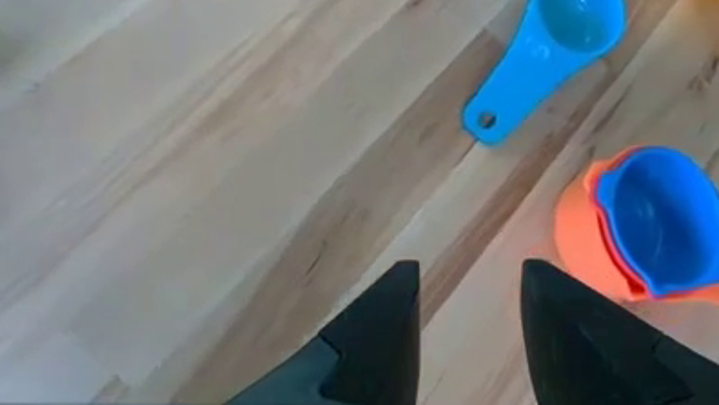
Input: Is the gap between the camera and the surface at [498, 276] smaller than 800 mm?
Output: yes
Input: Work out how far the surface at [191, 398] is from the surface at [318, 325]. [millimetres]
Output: My estimate is 67 mm.
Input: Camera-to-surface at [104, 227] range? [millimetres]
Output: Looks like 290 mm.
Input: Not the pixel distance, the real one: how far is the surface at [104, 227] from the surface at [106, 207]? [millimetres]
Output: Roughly 10 mm in a straight line.
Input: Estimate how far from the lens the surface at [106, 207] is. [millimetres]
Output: Approximately 292 mm.
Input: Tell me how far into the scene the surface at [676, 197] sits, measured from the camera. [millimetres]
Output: Roughly 316 mm from the viewpoint.
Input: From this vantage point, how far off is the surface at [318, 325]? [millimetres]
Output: Depth: 304 mm.
